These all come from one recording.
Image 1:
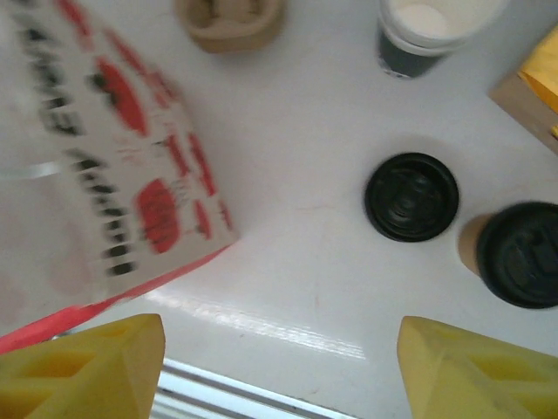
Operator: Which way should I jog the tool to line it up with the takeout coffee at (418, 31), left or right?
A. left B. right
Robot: B.
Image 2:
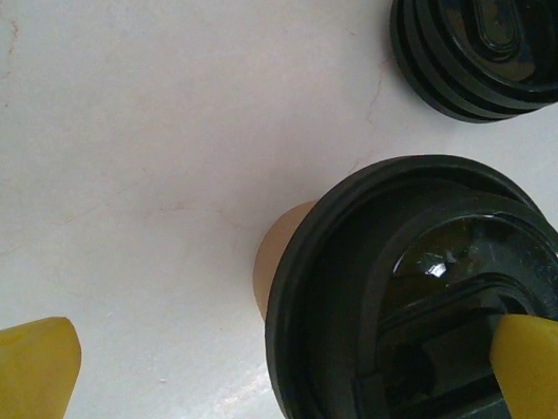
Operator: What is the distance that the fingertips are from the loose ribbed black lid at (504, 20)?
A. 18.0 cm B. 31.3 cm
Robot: A.
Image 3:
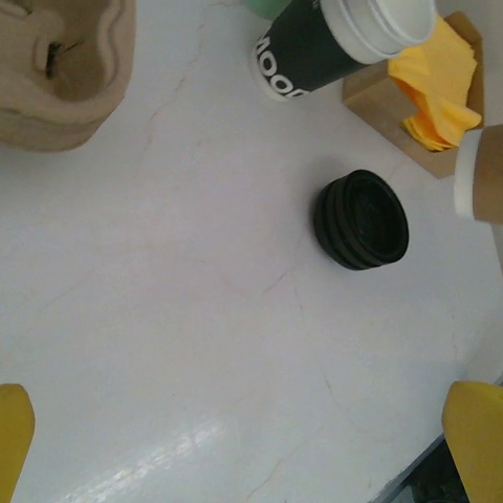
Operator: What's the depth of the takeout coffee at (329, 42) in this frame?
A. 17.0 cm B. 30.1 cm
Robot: B.
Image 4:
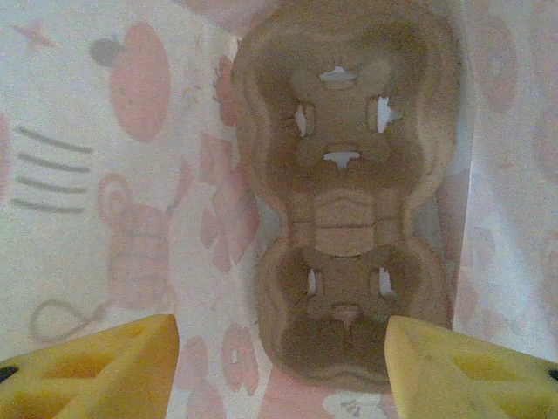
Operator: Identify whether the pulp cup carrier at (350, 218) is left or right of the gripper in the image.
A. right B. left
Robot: A.
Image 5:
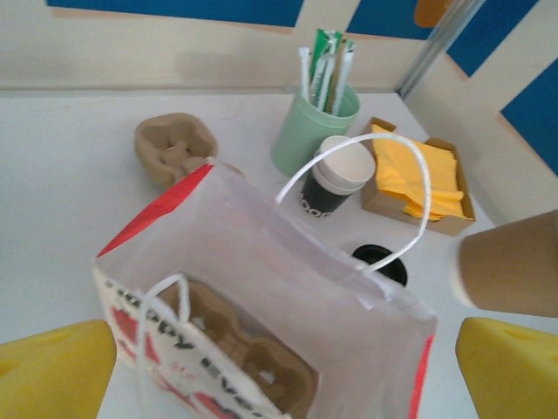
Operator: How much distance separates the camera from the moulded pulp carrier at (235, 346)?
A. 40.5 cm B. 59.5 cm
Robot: A.
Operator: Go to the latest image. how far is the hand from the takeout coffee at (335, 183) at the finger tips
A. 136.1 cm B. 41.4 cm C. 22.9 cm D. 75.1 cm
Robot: B.
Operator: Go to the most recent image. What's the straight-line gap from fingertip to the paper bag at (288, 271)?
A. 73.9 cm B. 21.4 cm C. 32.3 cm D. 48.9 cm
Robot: B.
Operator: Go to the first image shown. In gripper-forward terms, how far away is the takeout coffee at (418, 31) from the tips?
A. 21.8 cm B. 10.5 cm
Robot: A.
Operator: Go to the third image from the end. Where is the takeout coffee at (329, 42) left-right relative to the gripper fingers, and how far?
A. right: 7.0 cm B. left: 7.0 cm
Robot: A.
